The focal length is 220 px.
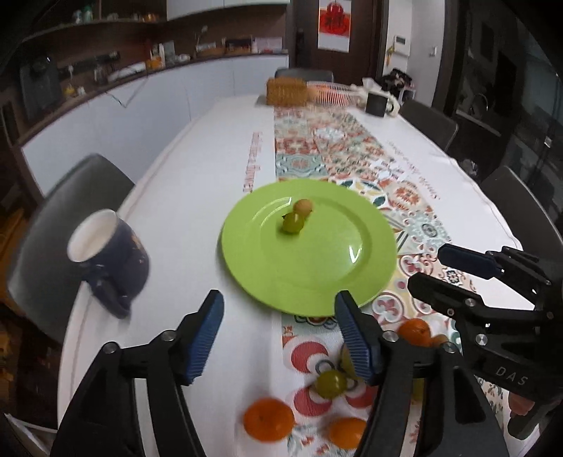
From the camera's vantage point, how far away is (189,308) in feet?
0.71

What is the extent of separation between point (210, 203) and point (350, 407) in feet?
1.09

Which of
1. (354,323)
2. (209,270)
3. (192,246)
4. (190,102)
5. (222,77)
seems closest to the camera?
(354,323)

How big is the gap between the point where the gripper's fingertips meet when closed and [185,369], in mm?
76

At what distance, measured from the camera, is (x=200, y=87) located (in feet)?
4.78

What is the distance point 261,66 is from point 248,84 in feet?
0.67

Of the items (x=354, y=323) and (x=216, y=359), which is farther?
(x=216, y=359)

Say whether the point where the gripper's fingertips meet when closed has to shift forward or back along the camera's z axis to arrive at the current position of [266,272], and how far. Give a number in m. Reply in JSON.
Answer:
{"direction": "forward", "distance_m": 0.105}

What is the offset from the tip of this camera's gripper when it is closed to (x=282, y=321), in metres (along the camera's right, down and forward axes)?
(0.004, 0.050, 0.079)

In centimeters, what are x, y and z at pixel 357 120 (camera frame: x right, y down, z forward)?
(28.0, -42.6, 65.5)

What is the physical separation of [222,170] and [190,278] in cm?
23.9

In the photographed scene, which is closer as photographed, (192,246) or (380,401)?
(380,401)

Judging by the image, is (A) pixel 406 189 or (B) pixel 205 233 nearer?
(B) pixel 205 233

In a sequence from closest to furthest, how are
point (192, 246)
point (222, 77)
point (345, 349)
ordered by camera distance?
point (345, 349), point (192, 246), point (222, 77)

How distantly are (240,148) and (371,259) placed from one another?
1.253 ft

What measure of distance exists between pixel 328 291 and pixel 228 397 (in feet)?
0.48

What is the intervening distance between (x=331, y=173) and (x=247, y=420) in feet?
1.31

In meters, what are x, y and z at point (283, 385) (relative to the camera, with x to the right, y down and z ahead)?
(0.004, 0.134, 0.165)

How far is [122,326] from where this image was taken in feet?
0.63

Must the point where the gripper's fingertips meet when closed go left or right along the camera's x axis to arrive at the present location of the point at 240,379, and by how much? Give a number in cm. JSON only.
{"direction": "left", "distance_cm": 3.6}

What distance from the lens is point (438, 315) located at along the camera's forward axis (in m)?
0.20

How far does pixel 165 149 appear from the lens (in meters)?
0.49

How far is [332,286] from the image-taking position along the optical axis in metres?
0.23

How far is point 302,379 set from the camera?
6.65 inches

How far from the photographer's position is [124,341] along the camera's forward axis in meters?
0.18

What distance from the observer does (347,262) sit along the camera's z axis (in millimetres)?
251

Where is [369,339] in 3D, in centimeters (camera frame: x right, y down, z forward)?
(3.7, 4.1, 7.6)
